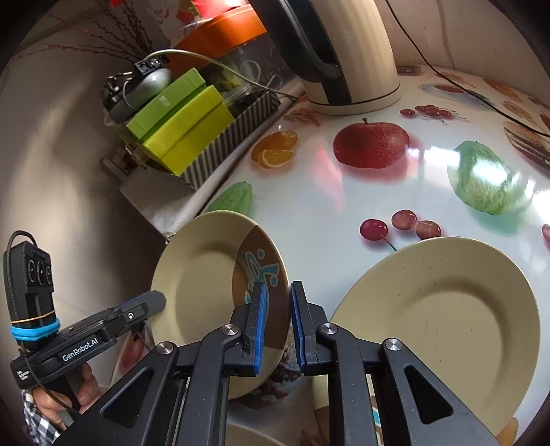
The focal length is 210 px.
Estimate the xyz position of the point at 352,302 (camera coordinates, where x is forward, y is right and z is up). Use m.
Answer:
(0.106, 0.043, -0.038)

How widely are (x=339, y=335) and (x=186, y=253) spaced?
14.9 cm

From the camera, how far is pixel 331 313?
12.7 centimetres

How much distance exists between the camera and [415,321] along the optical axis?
9.2 cm

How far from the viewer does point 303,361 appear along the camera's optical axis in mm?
65

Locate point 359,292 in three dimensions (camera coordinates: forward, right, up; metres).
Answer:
(0.107, 0.047, -0.033)

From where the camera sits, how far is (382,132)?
0.608 feet

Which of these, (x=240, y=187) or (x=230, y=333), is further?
(x=240, y=187)

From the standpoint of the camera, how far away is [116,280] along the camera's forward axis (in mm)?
802

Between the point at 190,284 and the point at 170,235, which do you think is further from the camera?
the point at 170,235

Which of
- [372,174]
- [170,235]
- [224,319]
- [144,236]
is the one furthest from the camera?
[144,236]

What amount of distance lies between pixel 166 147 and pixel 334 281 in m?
0.297

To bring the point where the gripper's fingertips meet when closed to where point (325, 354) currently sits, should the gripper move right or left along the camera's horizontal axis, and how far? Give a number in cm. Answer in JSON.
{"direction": "right", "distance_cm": 1.8}

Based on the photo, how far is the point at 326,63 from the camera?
0.528 feet

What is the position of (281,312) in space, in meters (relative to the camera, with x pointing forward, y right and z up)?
(0.112, 0.004, -0.044)

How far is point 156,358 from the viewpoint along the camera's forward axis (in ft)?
0.182

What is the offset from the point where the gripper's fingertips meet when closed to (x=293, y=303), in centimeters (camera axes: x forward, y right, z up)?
(-3.0, 0.8, 0.2)

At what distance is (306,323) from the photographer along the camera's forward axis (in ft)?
0.267

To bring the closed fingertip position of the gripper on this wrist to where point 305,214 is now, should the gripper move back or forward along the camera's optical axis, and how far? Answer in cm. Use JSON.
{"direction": "forward", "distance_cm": 4.8}

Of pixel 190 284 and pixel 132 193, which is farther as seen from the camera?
pixel 132 193

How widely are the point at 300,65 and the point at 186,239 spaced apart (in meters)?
0.191

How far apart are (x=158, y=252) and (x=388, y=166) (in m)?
1.056

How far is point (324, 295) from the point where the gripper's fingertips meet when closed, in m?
0.033

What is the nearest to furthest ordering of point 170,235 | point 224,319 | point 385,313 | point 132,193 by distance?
point 385,313 → point 224,319 → point 170,235 → point 132,193

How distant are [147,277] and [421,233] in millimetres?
1128

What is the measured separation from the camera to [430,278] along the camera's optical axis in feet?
0.312

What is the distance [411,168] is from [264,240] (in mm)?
141
